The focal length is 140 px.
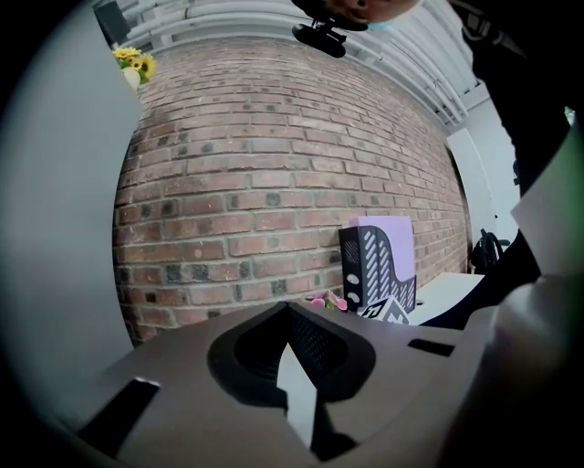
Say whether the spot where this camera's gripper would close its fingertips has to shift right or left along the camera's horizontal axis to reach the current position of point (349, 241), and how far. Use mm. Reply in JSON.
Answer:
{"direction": "right", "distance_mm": 148}

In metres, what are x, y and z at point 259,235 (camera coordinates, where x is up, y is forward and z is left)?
(-0.005, 0.350, 0.083)

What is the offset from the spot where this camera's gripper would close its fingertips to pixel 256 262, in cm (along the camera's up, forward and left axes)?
(-2.2, 23.3, 9.7)

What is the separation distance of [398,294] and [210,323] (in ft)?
1.578

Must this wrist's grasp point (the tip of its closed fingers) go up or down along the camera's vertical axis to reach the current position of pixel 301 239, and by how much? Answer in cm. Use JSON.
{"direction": "up", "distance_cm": 3.8}

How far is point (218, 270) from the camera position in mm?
319

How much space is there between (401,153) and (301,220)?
688 mm

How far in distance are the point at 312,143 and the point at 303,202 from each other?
0.713ft

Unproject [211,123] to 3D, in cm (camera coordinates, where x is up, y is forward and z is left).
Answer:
(35.5, 33.8, 25.9)

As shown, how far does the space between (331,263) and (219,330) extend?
0.366 m

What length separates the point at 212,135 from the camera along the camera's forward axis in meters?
0.337

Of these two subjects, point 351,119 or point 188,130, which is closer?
point 188,130

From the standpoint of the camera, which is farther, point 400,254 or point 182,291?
point 400,254

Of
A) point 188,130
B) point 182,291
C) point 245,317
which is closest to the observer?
point 245,317

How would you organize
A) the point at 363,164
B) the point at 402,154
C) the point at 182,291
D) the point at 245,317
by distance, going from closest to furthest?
the point at 245,317 < the point at 182,291 < the point at 363,164 < the point at 402,154

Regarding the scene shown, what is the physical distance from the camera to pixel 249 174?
356 mm

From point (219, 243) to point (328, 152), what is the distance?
44.4 cm

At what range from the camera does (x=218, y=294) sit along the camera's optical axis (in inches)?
12.29

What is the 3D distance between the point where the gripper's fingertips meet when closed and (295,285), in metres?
0.265

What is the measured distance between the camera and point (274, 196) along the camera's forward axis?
36.7 centimetres

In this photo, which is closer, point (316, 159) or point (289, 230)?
point (289, 230)

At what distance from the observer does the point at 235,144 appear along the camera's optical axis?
0.352 metres

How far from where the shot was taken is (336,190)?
0.419m

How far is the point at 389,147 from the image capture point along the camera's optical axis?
522mm

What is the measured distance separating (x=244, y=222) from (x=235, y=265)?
112 mm

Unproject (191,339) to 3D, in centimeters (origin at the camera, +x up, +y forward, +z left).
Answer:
(-5.2, 4.9, 4.9)

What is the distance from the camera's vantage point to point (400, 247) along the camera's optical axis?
0.349 metres
